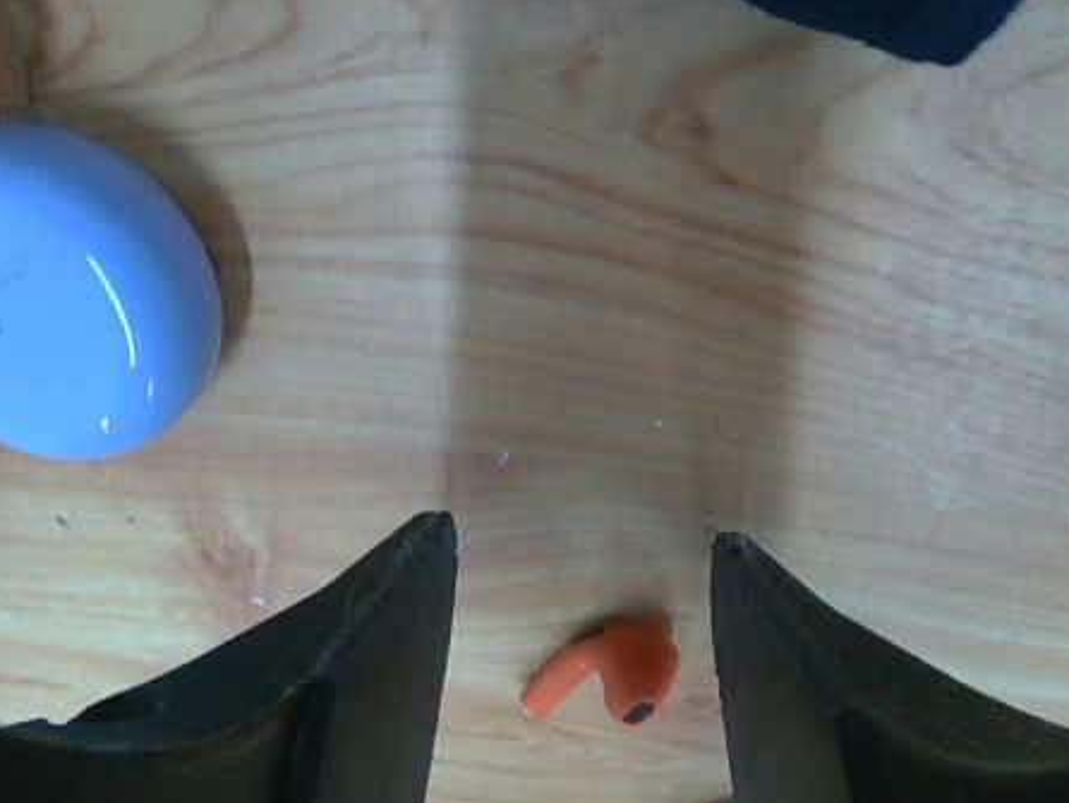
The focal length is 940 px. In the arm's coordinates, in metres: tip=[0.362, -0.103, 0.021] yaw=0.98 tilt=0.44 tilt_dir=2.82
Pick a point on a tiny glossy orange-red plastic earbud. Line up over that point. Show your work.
Tiny glossy orange-red plastic earbud: at (631, 653)
Where the gripper would land: (581, 519)
Error right in the image ≈ 0.009 m
Error up in the image ≈ -0.021 m
Image right, in the arm's axes = (cos(yaw), sin(yaw)) = (cos(0.98), sin(0.98)) = (0.557, 0.830)
Image up, in the arm's axes = (-sin(yaw), cos(yaw)) = (-0.830, 0.557)
Move = error right × image right + error up × image up = 0.009 × (0.557, 0.830) + (-0.021) × (-0.830, 0.557) = (0.022, -0.004) m
Goal = tip + move = (0.362, -0.103) + (0.022, -0.004) = (0.384, -0.107) m
Length of the move = √(0.022² + (-0.004)²) = 0.022 m
Lined up already (within 0.02 m)? 0.022 ≥ 0.02, so no
